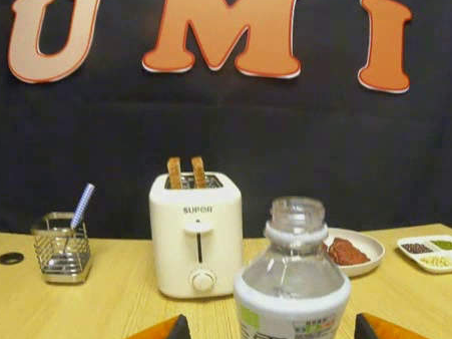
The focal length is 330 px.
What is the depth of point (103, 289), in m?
0.38
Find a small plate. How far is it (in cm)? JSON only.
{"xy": [446, 249], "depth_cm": 52.4}
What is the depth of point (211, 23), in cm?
60.1
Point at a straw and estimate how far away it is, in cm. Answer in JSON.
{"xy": [89, 189], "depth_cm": 46.2}
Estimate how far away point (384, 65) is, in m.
0.71
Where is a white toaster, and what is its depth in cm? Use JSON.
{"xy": [196, 214], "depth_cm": 37.4}
